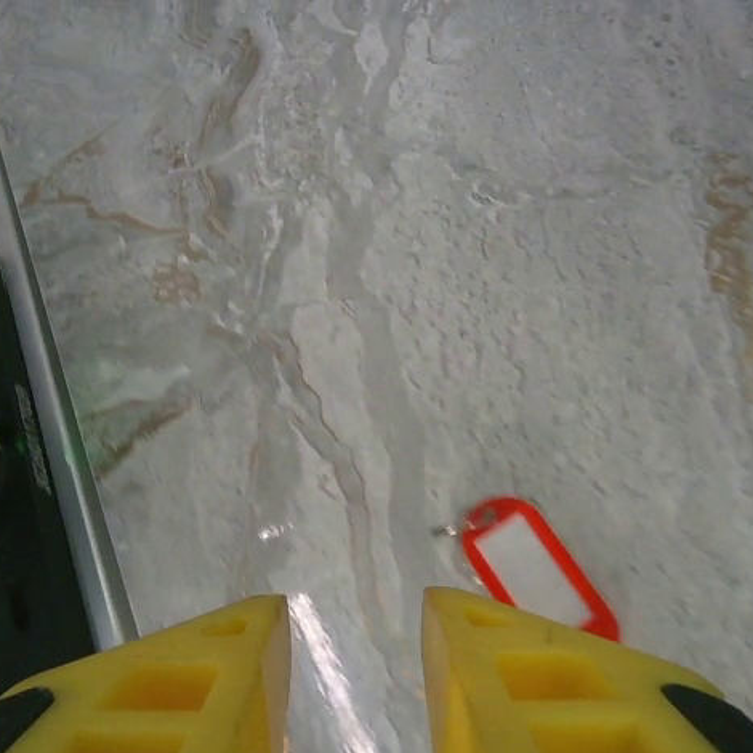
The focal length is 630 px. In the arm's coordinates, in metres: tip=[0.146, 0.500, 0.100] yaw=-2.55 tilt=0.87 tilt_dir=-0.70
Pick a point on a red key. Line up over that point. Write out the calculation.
Red key: pixel (539, 567)
Spot straight below the gripper: (451, 627)
Offset right in the image: about 0.024 m
Offset up in the image: about 0.013 m
Image right, in the arm's axes = (cos(yaw), sin(yaw)) = (cos(-2.55), sin(-2.55)) = (-0.830, -0.558)
Image up, in the arm's axes = (-sin(yaw), cos(yaw)) = (0.558, -0.830)
Move = offset right * image right + offset up * image up = 0.024 * (-0.830, -0.558) + 0.013 * (0.558, -0.830) = (-0.013, -0.024) m
Target = tip + move = (0.146, 0.500) + (-0.013, -0.024) = (0.133, 0.476) m
Distance to move = sqrt((-0.013)^2 + (-0.024)^2) = 0.027 m
Lined up before moving (within 0.02 m)? 0.027 >= 0.02, so no
